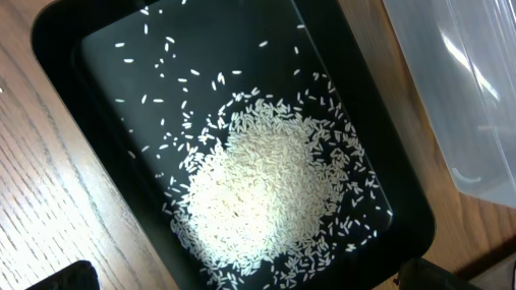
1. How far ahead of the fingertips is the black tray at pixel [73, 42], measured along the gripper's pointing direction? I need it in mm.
around 163 millimeters
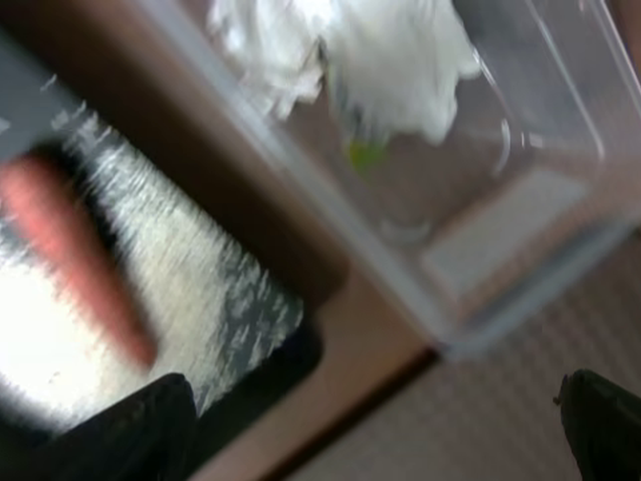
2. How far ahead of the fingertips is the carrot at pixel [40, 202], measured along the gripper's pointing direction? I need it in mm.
around 122 millimeters
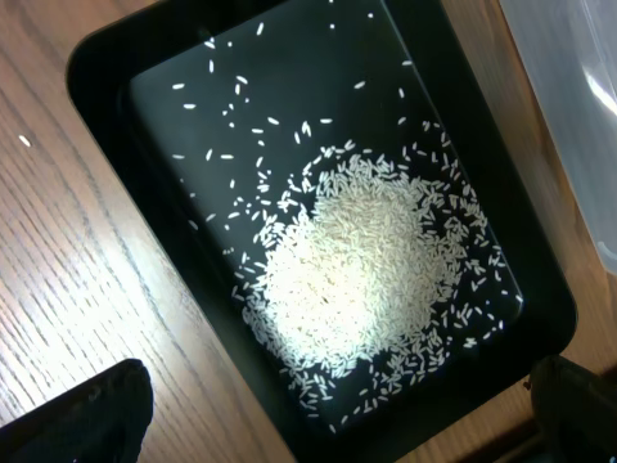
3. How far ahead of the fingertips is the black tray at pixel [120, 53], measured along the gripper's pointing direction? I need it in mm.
around 154 millimeters
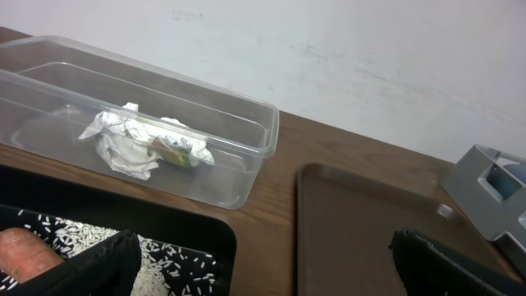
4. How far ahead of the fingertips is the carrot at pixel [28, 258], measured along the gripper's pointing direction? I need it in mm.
around 63 millimeters
